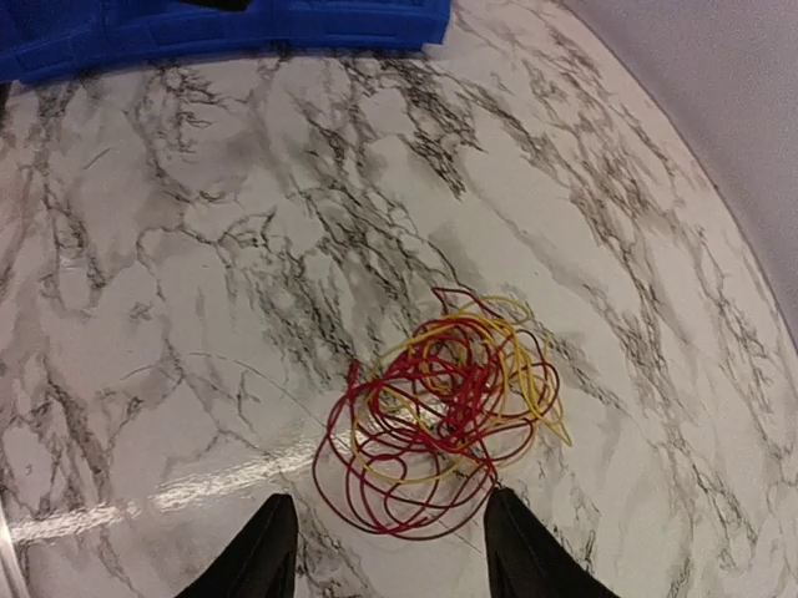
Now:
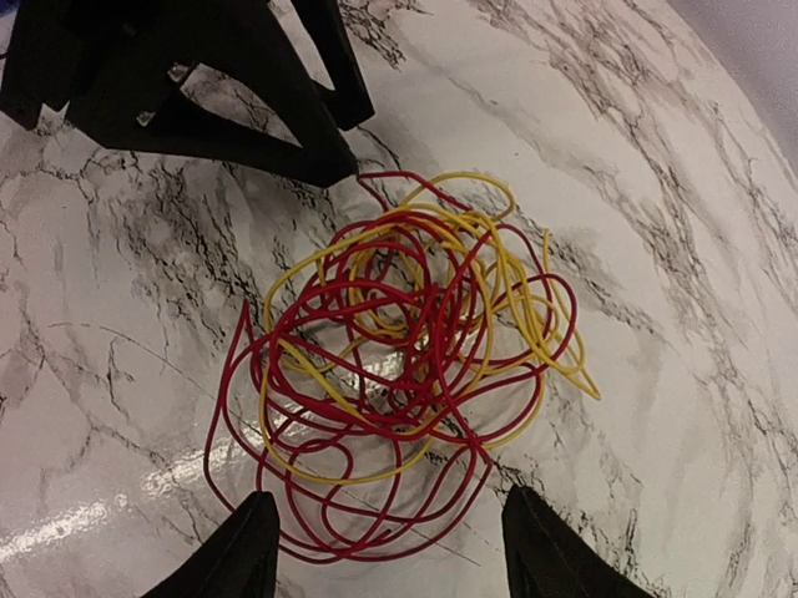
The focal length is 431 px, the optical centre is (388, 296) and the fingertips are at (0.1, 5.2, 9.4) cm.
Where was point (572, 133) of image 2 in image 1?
[579, 258]
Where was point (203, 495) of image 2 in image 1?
[301, 484]
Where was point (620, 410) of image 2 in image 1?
[588, 458]
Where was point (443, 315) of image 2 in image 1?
[477, 383]
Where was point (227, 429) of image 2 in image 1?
[325, 441]
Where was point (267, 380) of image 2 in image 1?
[358, 412]
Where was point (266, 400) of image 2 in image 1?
[356, 425]
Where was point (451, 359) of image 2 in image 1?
[478, 411]
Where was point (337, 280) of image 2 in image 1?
[415, 356]
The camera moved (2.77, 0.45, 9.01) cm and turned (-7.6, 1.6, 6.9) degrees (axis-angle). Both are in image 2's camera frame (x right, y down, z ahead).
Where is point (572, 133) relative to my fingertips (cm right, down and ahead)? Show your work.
Match in image 1: (579, 258)
Lens distortion: too large to triangulate
Estimated depth ~ 21.3 cm
Right of the camera ~ 10.2 cm
Down from the camera ~ -9.0 cm
Offset = (right, down, depth) - fingertips = (10.2, -9.0, 21.3) - (0.1, 5.2, 9.4) = (10.1, -14.2, 11.9) cm
Between the fingers? no
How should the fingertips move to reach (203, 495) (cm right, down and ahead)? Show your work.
Match in image 1: (301, 484)
Lens distortion: too large to triangulate
Estimated depth ~ 14.5 cm
Right of the camera ~ -7.2 cm
Down from the camera ~ 7.8 cm
Offset = (right, down, depth) - fingertips = (-7.2, 7.8, 14.5) - (0.1, 5.2, 9.4) = (-7.3, 2.6, 5.1) cm
Between the fingers? no
